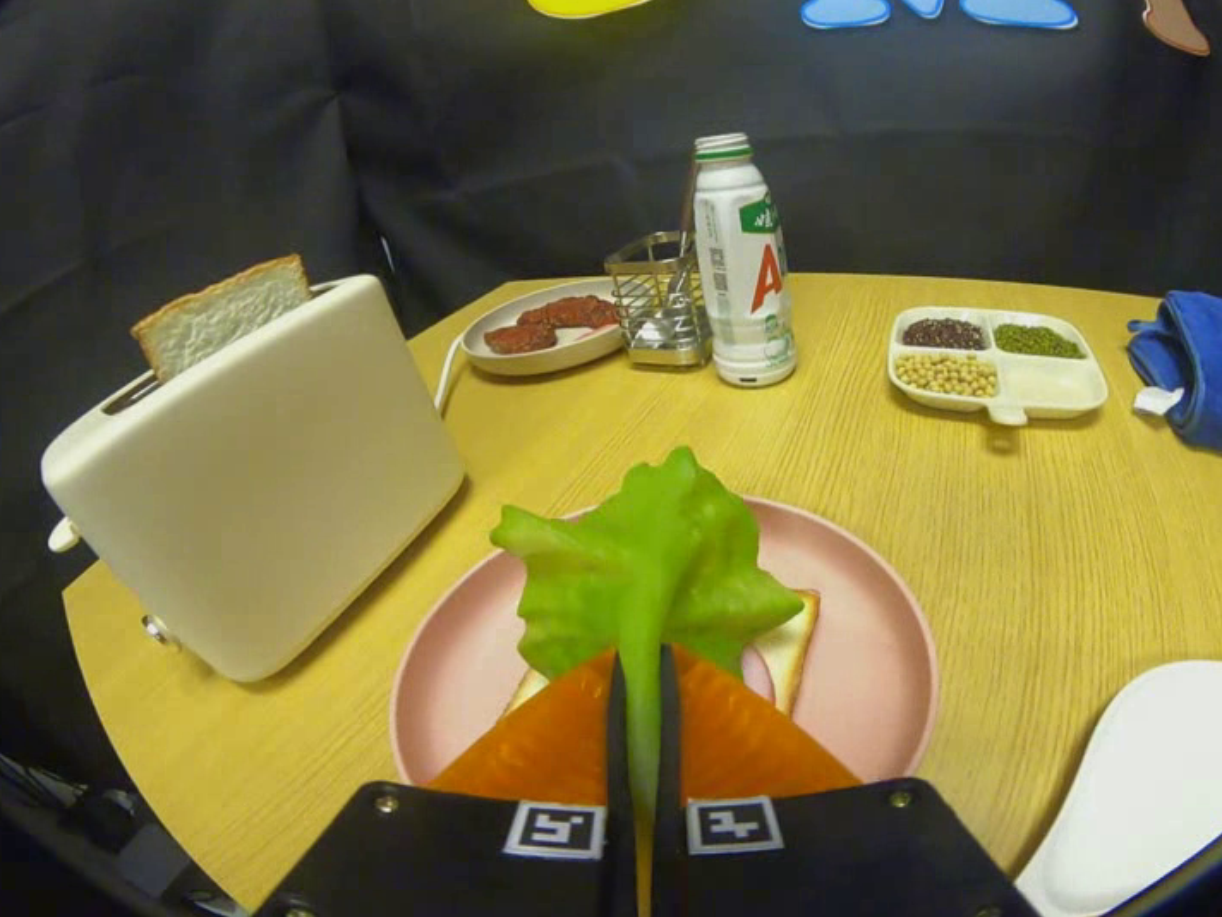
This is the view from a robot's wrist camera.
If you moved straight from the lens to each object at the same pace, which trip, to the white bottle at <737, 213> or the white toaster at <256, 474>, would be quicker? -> the white toaster
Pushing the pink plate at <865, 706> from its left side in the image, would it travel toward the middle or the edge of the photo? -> the edge
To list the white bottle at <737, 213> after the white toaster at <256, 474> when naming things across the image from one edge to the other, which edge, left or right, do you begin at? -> left
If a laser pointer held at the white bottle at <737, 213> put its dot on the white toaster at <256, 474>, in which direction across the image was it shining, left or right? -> left
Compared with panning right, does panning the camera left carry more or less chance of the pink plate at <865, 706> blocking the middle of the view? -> less
